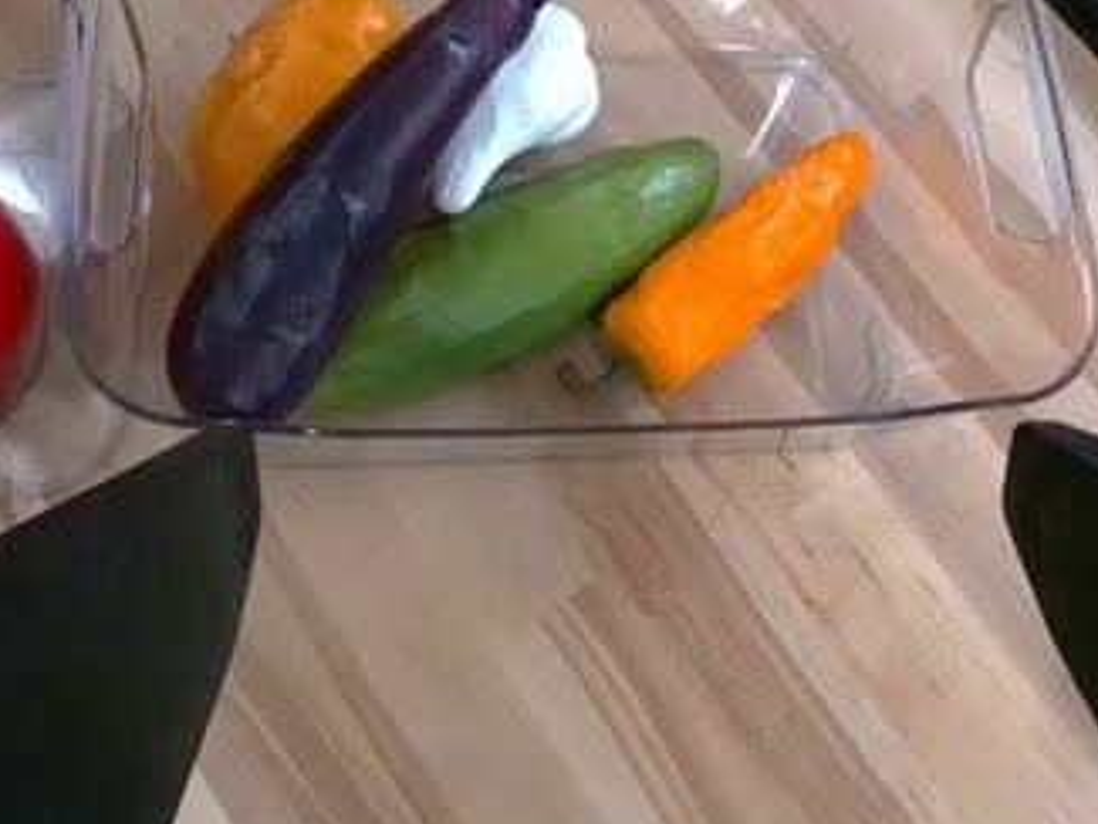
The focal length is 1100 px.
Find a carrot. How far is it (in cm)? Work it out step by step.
Position in the image: (751, 265)
Edges: (718, 216), (792, 299)
Size in pixels = sqrt((792 - 718)^2 + (299 - 216)^2) = 111 px
Actual size ≈ 3.7 cm
Distance = focal length * actual size / size in pixels = 1100 * 3.7 / 111 = 36.7 cm
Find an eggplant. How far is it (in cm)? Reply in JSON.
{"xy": [346, 197], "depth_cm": 29.3}
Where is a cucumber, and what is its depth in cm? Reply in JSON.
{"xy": [532, 265], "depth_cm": 33.4}
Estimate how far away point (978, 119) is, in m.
0.415
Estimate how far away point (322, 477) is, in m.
0.348
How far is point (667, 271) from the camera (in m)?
0.345
